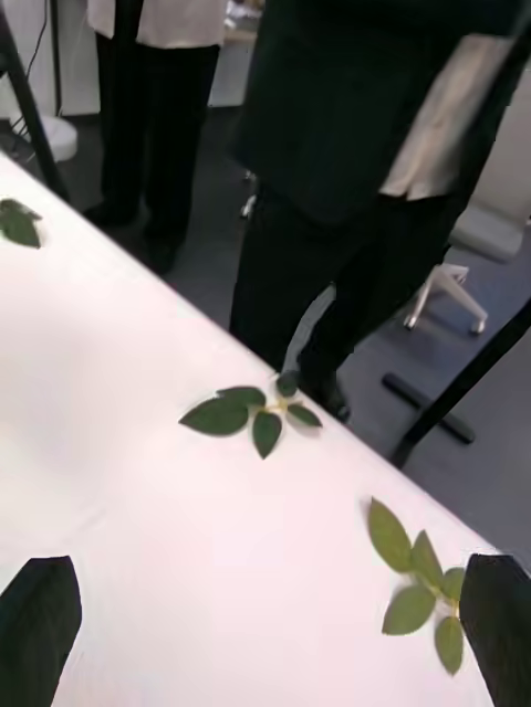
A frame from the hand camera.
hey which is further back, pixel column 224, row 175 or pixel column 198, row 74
pixel column 224, row 175

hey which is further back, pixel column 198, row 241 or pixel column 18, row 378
pixel column 198, row 241

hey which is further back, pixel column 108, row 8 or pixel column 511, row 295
pixel column 511, row 295

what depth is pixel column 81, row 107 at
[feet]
around 8.0 feet

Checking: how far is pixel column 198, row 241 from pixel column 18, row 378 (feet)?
around 5.4 feet

